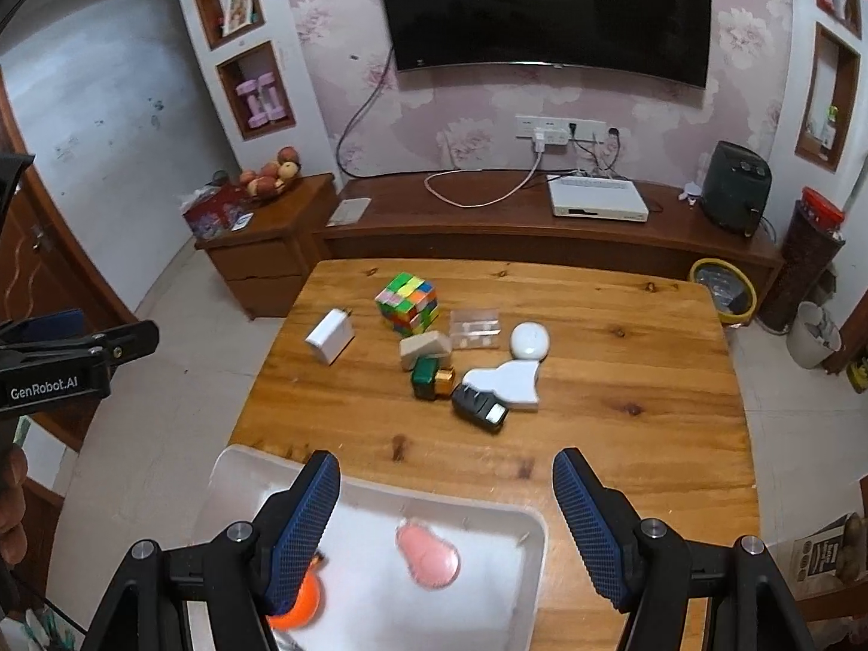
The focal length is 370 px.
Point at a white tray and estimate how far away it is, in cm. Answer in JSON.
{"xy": [477, 625], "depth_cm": 27.0}
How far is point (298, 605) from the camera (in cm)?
24.9
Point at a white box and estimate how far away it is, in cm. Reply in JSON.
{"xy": [334, 333], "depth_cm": 44.6}
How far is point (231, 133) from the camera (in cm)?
112.7
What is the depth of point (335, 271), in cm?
57.7
